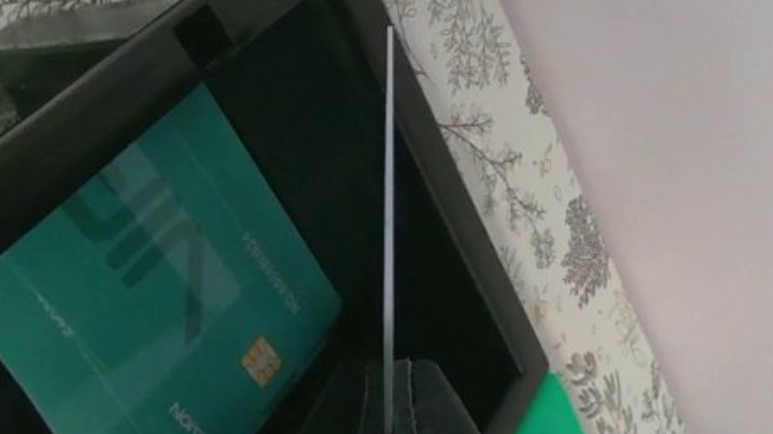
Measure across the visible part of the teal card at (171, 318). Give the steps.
Actual span: about 6.7 cm
Edge pixels: (48, 424), (288, 219)
Span in pixels = sqrt((288 - 48)^2 + (424 - 219)^2) = 316 px
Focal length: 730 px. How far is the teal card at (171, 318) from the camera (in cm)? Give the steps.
Depth = focal length * actual span / span in pixels = 730 * 6.7 / 316 = 15.5 cm
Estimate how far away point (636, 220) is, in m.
0.34
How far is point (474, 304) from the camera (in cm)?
15.5
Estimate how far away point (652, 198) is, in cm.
32.9
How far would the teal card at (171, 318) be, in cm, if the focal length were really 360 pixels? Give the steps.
Depth = focal length * actual span / span in pixels = 360 * 6.7 / 316 = 7.6 cm
